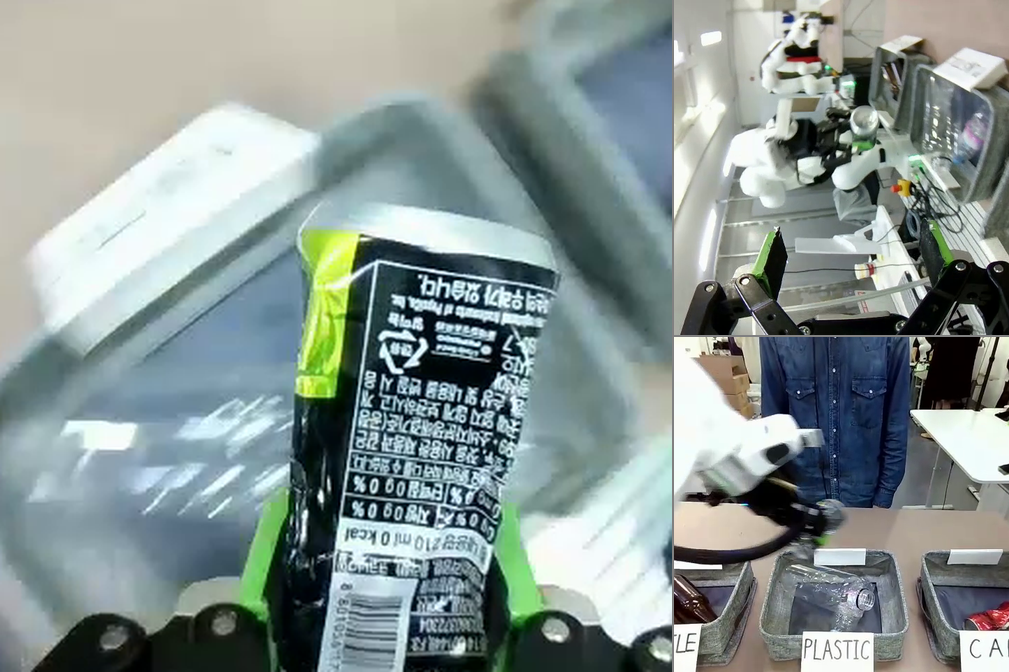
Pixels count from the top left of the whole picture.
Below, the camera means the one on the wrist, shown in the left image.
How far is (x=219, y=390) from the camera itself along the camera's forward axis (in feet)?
1.260

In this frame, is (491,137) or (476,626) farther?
(491,137)

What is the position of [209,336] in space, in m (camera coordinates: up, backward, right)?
(0.000, -0.386, -0.070)

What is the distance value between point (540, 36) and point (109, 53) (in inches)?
10.17

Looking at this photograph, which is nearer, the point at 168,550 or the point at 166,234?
the point at 166,234

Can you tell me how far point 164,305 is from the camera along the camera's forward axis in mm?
372

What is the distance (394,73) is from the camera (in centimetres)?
43.7

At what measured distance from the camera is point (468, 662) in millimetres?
121

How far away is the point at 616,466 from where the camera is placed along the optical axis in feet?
1.080

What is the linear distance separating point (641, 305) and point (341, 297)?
1.029ft

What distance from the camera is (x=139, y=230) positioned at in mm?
306

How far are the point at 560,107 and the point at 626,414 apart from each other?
0.534ft

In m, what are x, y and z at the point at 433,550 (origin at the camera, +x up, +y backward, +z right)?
(-0.038, -0.120, 0.017)

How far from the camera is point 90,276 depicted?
29.5 cm

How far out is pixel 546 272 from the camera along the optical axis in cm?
11.6

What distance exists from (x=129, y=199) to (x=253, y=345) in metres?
0.107

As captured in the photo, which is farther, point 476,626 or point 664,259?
point 664,259

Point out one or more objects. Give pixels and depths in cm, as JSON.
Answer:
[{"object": "dark can", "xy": [422, 480], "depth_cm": 11.9}]
